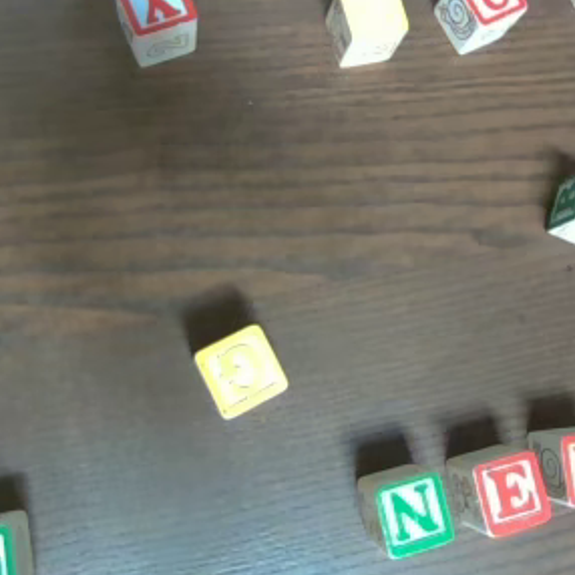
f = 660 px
**Question:** is the yellow-faced cube at pixel 242,374 thinner than 0.02 m across
**Answer:** No

**Question:** Can you tell how far the yellow cube at pixel 368,25 is from the camera? (in metres) Roughly is fine. Digits only.
**Answer:** 0.31

**Question:** Measure the yellow-faced cube at pixel 242,374 to the yellow cube at pixel 368,25, straight line. (in metres) Roughly is fine. Digits only.
**Answer:** 0.17

**Question:** From this vantage point, how far off is the yellow-faced cube at pixel 242,374? (in metres) Roughly is fine. Digits only.
**Answer:** 0.27

